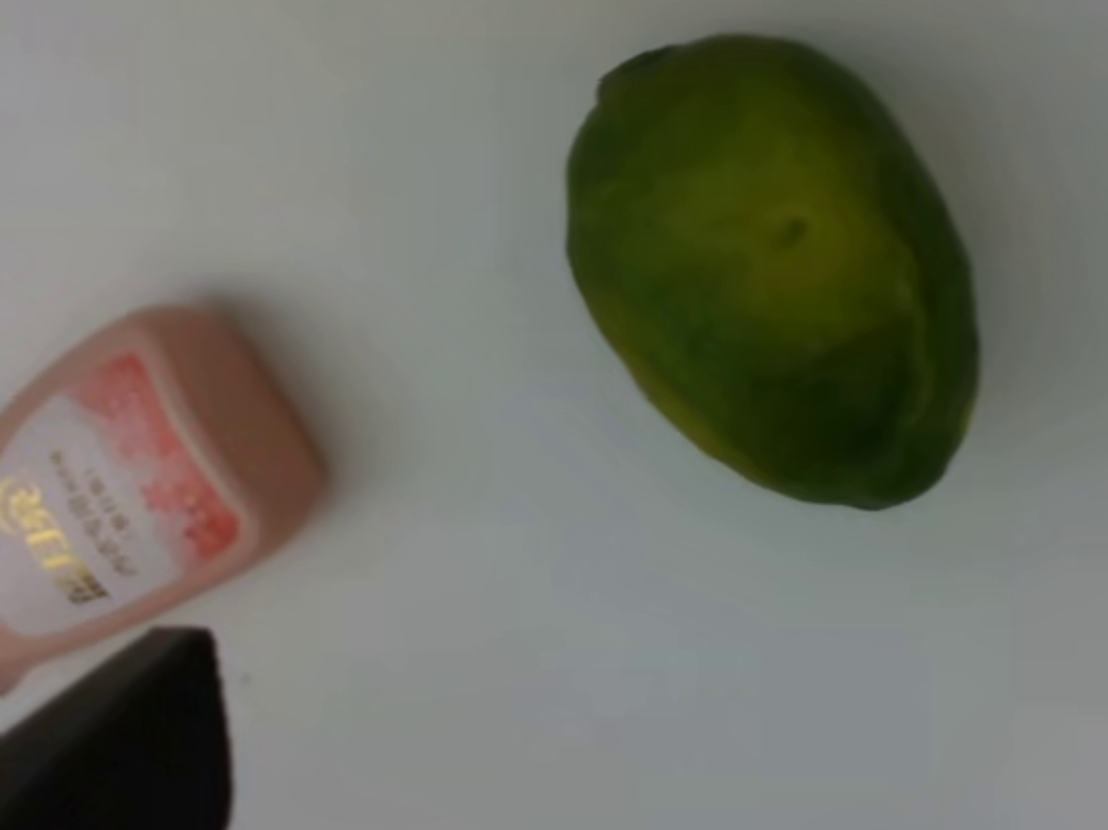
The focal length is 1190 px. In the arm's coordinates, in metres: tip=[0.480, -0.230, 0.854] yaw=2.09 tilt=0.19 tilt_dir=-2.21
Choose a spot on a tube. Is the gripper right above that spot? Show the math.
Tube: at (139, 488)
Spot straight below the gripper: (697, 452)
Error right in the image ~ -0.108 m
Error up in the image ~ -0.014 m
Image right, in the arm's axes = (cos(yaw), sin(yaw)) = (cos(2.09), sin(2.09)) = (-0.496, 0.868)
Image up, in the arm's axes = (-sin(yaw), cos(yaw)) = (-0.868, -0.496)
Move = error right * image right + error up * image up = -0.108 * (-0.496, 0.868) + (-0.014) * (-0.868, -0.496) = (0.066, -0.087) m
Target = tip + move = (0.480, -0.230) + (0.066, -0.087) = (0.546, -0.317) m
Distance to move = sqrt(0.066**2 + (-0.087)**2) = 0.109 m
Lined up (within 0.02 m)? 0.109 >= 0.02, so no
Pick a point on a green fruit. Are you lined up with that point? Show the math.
Green fruit: at (774, 270)
Spot straight below the gripper: (697, 452)
Error right in the image ~ 0.012 m
Error up in the image ~ 0.031 m
Image right, in the arm's axes = (cos(yaw), sin(yaw)) = (cos(2.09), sin(2.09)) = (-0.496, 0.868)
Image up, in the arm's axes = (-sin(yaw), cos(yaw)) = (-0.868, -0.496)
Move = error right * image right + error up * image up = 0.012 * (-0.496, 0.868) + 0.031 * (-0.868, -0.496) = (-0.033, -0.005) m
Target = tip + move = (0.480, -0.230) + (-0.033, -0.005) = (0.447, -0.235) m
Distance to move = sqrt((-0.033)**2 + (-0.005)**2) = 0.033 m
Lined up (within 0.02 m)? 0.033 >= 0.02, so no
